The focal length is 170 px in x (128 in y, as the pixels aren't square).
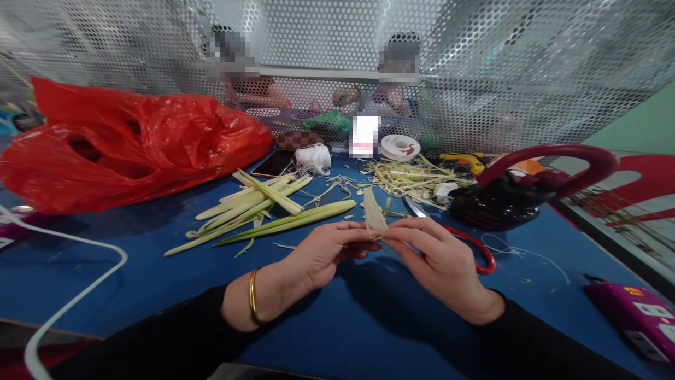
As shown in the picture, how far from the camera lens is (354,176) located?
45.5cm

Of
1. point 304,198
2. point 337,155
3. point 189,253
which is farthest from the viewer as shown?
point 337,155

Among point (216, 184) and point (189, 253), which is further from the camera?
point (216, 184)

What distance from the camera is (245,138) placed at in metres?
0.394

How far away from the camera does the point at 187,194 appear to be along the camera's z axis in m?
0.366

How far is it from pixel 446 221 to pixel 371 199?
214 mm

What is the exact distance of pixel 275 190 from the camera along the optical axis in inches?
13.58

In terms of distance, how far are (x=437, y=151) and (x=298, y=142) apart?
43.0cm

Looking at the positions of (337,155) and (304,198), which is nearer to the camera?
(304,198)

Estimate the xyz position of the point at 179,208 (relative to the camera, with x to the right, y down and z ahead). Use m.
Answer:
(-0.313, 0.048, 0.331)

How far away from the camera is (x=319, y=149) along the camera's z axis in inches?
16.64

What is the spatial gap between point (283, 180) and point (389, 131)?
0.380 metres

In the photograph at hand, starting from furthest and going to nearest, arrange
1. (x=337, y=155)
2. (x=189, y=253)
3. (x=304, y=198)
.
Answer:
(x=337, y=155), (x=304, y=198), (x=189, y=253)

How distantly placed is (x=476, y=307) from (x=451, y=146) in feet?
1.669

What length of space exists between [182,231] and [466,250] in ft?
1.359

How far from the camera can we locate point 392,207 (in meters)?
0.366

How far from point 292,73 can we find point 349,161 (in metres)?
0.319

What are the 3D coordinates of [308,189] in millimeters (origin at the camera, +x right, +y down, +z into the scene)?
(-68, -2, 399)

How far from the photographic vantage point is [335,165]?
0.489m

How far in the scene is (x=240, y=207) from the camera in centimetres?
31.1

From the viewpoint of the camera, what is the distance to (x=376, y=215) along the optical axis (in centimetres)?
22.4

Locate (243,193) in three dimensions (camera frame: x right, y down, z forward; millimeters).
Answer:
(-193, 11, 344)

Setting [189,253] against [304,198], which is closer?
[189,253]
